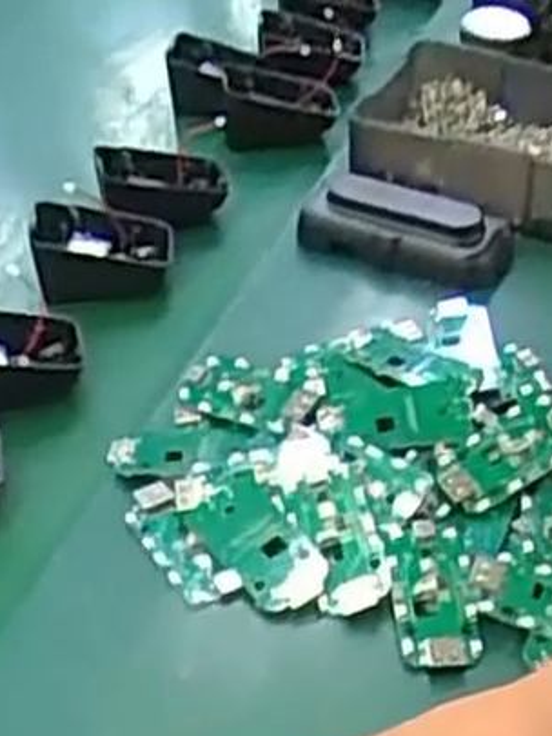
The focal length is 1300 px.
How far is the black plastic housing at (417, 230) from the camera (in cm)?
66.1
